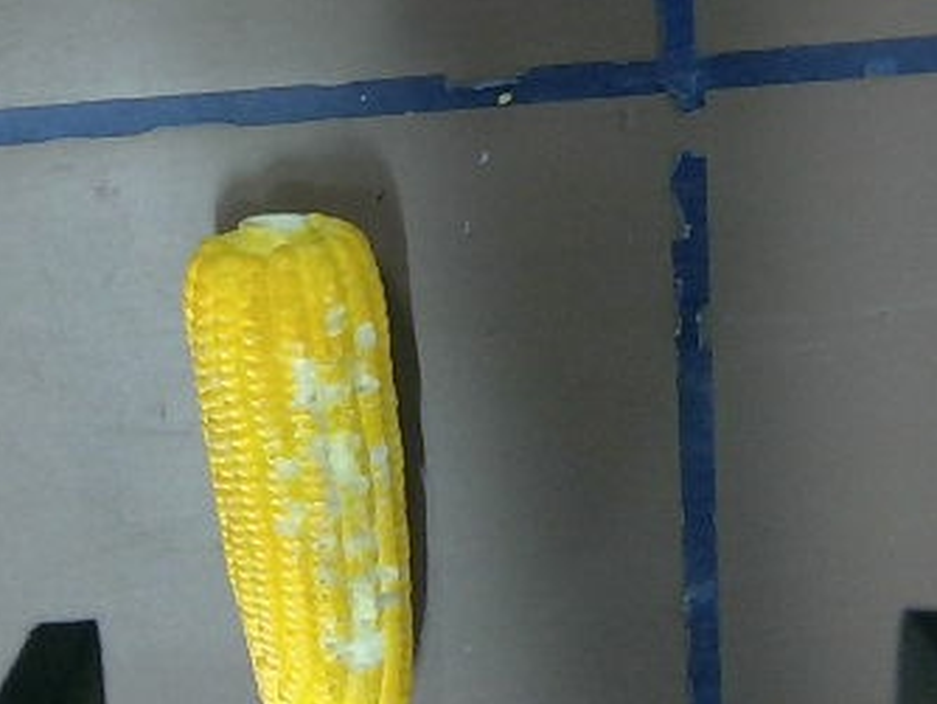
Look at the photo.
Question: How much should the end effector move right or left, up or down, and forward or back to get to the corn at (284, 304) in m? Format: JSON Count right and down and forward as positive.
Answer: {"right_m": -0.039, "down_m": -0.010, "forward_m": 0.159}

